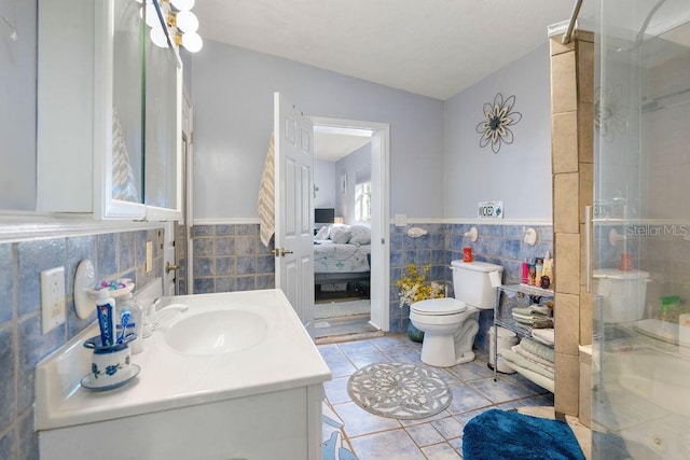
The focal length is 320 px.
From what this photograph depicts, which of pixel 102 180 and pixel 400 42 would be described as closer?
pixel 102 180

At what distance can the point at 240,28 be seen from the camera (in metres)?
2.36

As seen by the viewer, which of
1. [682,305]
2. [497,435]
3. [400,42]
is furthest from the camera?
[400,42]

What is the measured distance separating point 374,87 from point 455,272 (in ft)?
6.19

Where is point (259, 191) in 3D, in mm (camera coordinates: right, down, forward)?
(-729, -330, 2719)

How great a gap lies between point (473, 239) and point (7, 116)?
9.60ft

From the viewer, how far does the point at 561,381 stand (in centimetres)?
159

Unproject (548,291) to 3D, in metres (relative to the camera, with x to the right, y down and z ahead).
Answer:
(1.29, 0.39, 2.03)

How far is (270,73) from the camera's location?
2754 millimetres

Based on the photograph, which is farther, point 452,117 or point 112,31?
point 452,117

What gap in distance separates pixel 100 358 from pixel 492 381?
94.8 inches

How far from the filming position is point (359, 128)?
3035 millimetres

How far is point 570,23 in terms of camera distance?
144cm

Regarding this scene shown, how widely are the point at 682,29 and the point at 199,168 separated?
2.80 meters

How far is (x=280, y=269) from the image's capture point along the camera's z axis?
2215 millimetres

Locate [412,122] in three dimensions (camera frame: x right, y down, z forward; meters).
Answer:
(0.68, -1.08, 3.20)

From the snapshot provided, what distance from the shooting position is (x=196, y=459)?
2.04 ft

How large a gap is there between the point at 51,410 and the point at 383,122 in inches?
119

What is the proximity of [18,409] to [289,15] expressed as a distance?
94.2 inches

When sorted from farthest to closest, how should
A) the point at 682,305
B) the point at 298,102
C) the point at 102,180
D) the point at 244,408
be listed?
the point at 298,102
the point at 682,305
the point at 244,408
the point at 102,180

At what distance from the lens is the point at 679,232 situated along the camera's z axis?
1.11 m

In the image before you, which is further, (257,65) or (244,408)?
(257,65)

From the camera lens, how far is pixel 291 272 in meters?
2.40
